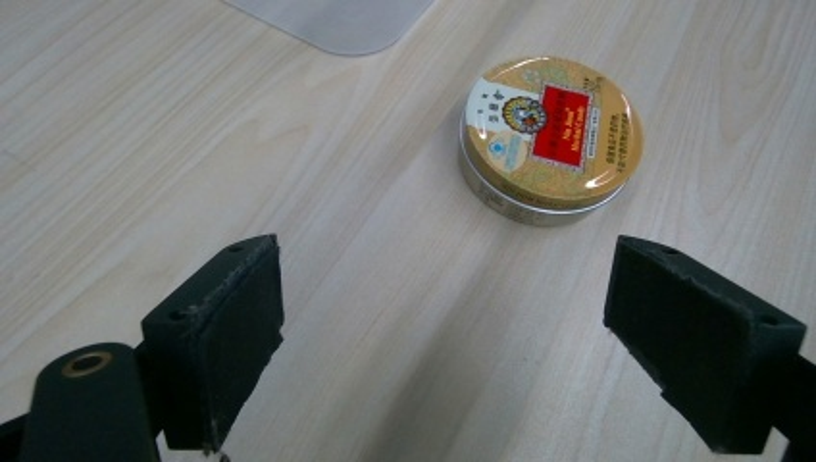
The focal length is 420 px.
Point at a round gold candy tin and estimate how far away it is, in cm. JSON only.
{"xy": [551, 122], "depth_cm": 16.3}
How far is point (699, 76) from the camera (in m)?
0.208
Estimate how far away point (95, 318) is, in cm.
15.1
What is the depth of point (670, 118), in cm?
19.6
